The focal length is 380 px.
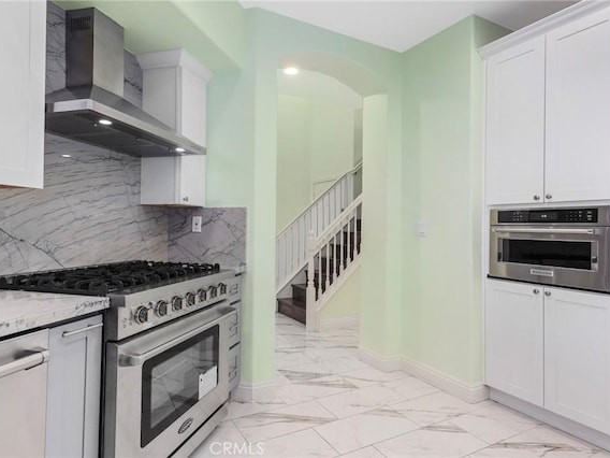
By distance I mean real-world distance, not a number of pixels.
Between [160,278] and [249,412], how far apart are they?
1212mm

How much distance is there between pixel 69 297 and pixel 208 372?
0.94 metres

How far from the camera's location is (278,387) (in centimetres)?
293

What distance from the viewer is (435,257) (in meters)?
3.07

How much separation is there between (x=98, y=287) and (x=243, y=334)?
1356 mm

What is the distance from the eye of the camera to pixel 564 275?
7.74 ft

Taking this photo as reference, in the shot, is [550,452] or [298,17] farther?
[298,17]

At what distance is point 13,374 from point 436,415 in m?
2.39

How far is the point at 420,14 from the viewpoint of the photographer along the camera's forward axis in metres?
2.80

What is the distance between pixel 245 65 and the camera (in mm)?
2728

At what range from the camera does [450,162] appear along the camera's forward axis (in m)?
2.95

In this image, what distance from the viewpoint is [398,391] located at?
292 cm

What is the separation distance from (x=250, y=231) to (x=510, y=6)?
2384 millimetres

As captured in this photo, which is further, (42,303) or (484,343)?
(484,343)

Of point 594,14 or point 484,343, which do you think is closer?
point 594,14

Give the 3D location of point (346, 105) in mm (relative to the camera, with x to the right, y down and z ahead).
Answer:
(602, -1807, 5638)

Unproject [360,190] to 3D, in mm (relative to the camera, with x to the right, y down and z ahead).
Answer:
(922, -641, 6444)

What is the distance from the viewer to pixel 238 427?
7.64 ft

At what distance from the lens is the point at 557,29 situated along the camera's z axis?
2.40m

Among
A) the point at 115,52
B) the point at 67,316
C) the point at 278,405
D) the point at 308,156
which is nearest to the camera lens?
the point at 67,316

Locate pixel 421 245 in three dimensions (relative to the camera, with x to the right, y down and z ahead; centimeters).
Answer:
(97, 14, 321)

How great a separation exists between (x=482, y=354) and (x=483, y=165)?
1.38 m

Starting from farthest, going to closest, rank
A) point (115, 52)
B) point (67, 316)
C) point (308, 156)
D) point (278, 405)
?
point (308, 156) → point (278, 405) → point (115, 52) → point (67, 316)
